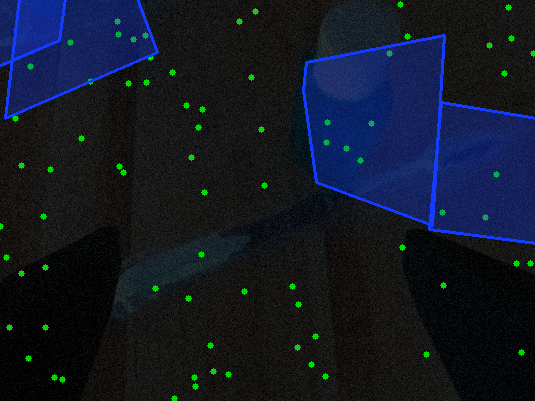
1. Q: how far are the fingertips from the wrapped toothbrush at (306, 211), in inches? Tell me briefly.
The gap is 3.6 in.
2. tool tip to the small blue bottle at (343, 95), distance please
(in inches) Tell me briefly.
It measures 2.4 in.
